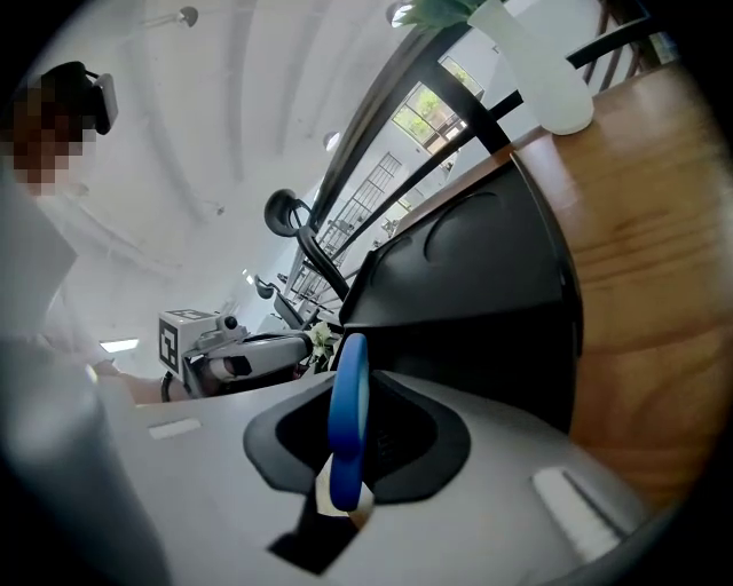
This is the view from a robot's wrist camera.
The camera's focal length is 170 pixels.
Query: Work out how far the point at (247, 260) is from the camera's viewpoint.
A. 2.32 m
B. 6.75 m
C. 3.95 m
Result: C.
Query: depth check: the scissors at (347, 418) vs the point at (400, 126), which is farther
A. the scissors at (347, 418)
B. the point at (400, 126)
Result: B.
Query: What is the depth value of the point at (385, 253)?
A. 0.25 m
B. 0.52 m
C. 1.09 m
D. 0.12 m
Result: A.
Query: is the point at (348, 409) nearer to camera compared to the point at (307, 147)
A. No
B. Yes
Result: B.
